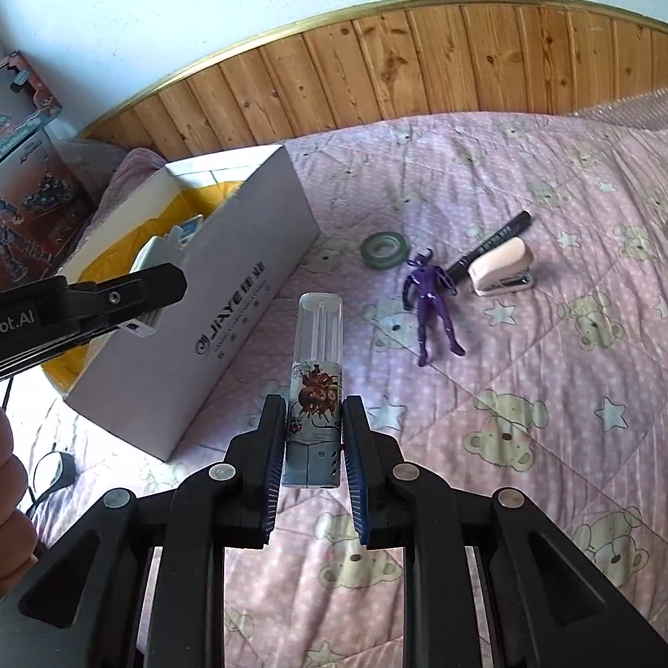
Which way should the camera pan to bring the pink stapler to the centre of the view, right or left?
Answer: right
Poking the pink stapler so it moves toward the image's vertical centre line: right or left side?
Answer: right
